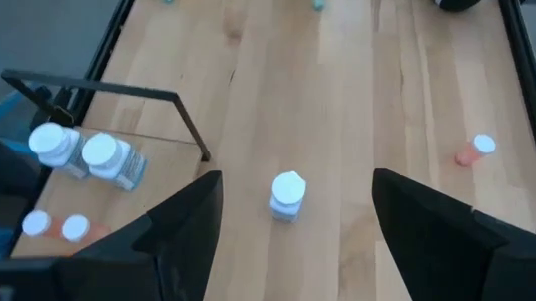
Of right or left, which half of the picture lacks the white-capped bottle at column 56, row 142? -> right
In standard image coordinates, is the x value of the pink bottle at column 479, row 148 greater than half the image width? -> yes
